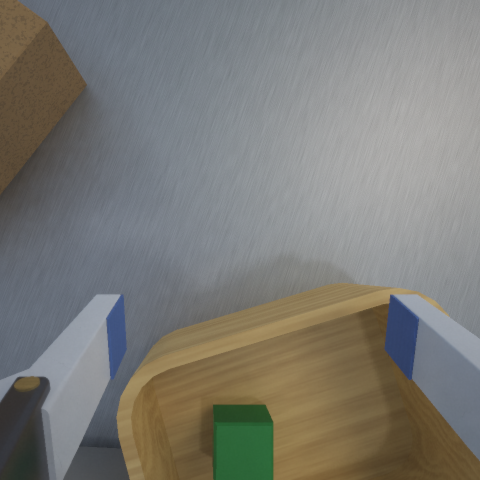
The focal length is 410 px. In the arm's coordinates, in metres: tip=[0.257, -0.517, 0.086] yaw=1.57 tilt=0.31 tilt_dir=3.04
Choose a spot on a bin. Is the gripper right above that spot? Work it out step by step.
Bin: pixel (304, 391)
Where the gripper would land: (236, 302)
Offset right in the picture ≈ 0.035 m
Offset up in the picture ≈ -0.045 m
Picture right, in the arm's axes = (cos(yaw), sin(yaw)) = (cos(1.57), sin(1.57)) = (0.001, 1.000)
Picture up, in the arm's axes = (-sin(yaw), cos(yaw)) = (-1.000, 0.001)
Move = offset right × picture right + offset up × picture up = 0.035 × (0.001, 1.000) + (-0.045) × (-1.000, 0.001) = (0.045, 0.035) m
New position = tip + move = (0.257, -0.517) + (0.045, 0.035) = (0.302, -0.482) m
Distance to move = √(0.045² + 0.035²) = 0.057 m
Lined up (within 0.02 m)? 0.057 ≥ 0.02, so no
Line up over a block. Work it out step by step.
Block: pixel (242, 442)
Where the gripper would land: (236, 302)
Offset right in the picture ≈ 0.000 m
Offset up in the picture ≈ -0.060 m
Picture right, in the arm's axes = (cos(yaw), sin(yaw)) = (cos(1.57), sin(1.57)) = (0.001, 1.000)
Picture up, in the arm's axes = (-sin(yaw), cos(yaw)) = (-1.000, 0.001)
Move = offset right × picture right + offset up × picture up = 0.000 × (0.001, 1.000) + (-0.060) × (-1.000, 0.001) = (0.060, 0.000) m
New position = tip + move = (0.257, -0.517) + (0.060, 0.000) = (0.317, -0.517) m
Distance to move = √(0.060² + 0.000²) = 0.060 m
Lined up to begin with (within 0.02 m)? 0.060 ≥ 0.02, so no
